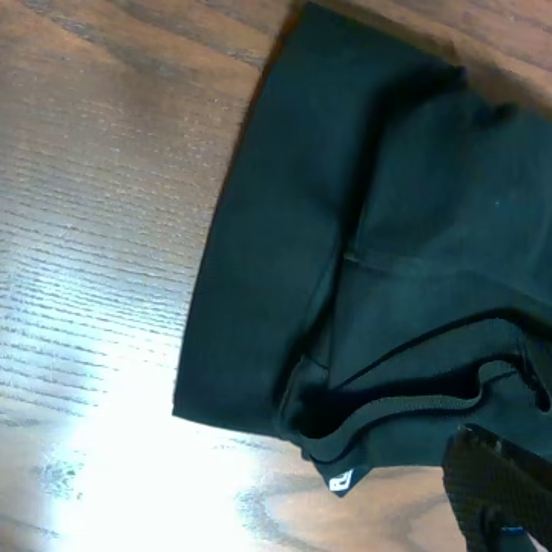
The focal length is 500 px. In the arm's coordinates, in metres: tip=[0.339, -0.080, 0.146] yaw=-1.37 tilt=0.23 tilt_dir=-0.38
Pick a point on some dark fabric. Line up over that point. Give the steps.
Dark fabric: at (448, 284)
Spot straight below the gripper: (168, 262)
Gap right in the picture ≈ 0.143 m
Gap up in the picture ≈ -0.011 m
Picture right, in the arm's axes = (cos(yaw), sin(yaw)) = (cos(-1.37), sin(-1.37)) = (0.199, -0.980)
Picture up, in the arm's axes = (-sin(yaw), cos(yaw)) = (0.980, 0.199)
Move = gap right · picture right + gap up · picture up = 0.143 · (0.199, -0.980) + (-0.011) · (0.980, 0.199) = (0.018, -0.142) m
Goal = tip + move = (0.339, -0.080) + (0.018, -0.142) = (0.357, -0.222) m
Distance to move = √(0.018² + (-0.142)²) = 0.143 m
Lined up already (within 0.02 m)? 0.143 ≥ 0.02, so no
